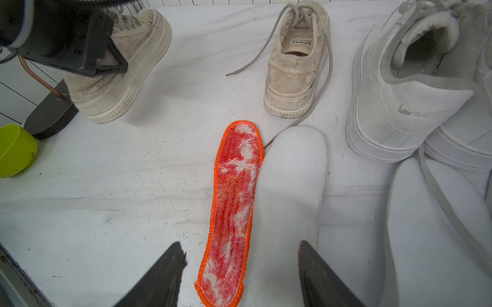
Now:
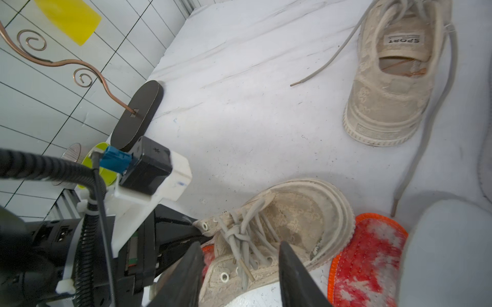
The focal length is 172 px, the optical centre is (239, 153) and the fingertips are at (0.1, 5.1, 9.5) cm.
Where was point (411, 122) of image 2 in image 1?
[304, 93]
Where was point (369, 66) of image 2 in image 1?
[276, 53]
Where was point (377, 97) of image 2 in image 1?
[280, 72]
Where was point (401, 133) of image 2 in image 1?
[299, 103]
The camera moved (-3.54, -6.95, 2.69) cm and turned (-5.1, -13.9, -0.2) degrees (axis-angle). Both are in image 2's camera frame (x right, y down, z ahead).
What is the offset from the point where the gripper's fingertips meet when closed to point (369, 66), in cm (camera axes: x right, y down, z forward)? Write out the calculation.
Same point in image 1: (276, 53)
Lens distortion: small
Without the rotation = (276, 53) rotated by (5.1, 13.9, 0.2) degrees = (328, 21)
Shift in y = 21 - 66 = -45 px
Pixels from centre = 21 - 153 = -132 px
Depth = (focal length * move down - pixels from centre * move ahead) / shift = (172 * (-6.95) - (-132) * 2.69) / (-45) = (-1195.4 - (-355.08)) / (-45) = -840.32 / (-45) = 18.7 cm
Right of the camera ~ 14.1 cm
Down from the camera ~ -8.9 cm
Offset = (right, down, depth) - fingertips = (14.1, -8.9, 18.7) - (0.1, 5.1, 9.5) = (14.0, -14.0, 9.2) cm
Between the fingers? no
